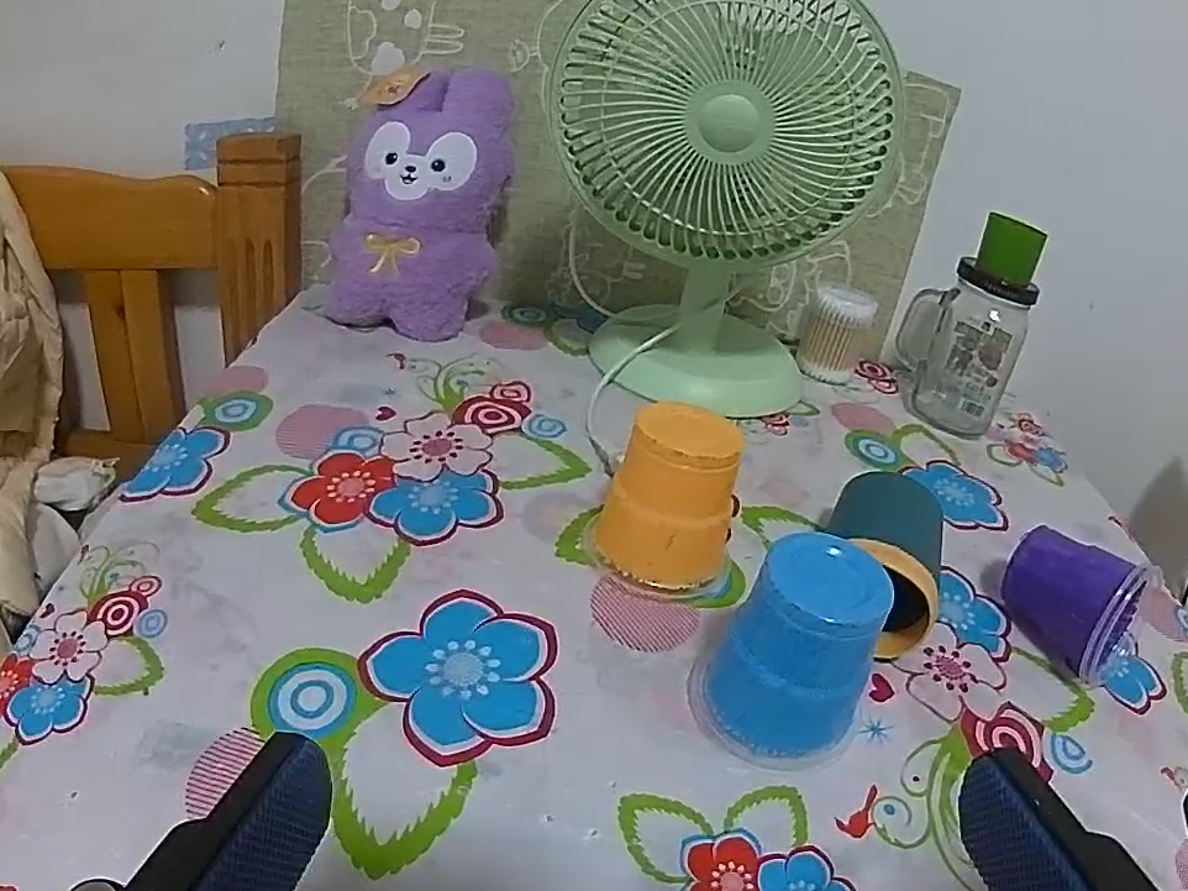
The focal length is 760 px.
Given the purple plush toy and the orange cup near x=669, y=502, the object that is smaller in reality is the orange cup.
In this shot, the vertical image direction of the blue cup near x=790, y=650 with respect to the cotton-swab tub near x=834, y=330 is down.
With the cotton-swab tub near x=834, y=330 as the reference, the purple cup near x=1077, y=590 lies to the right in the picture.
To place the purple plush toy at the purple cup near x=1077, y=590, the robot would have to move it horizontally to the right in the image.
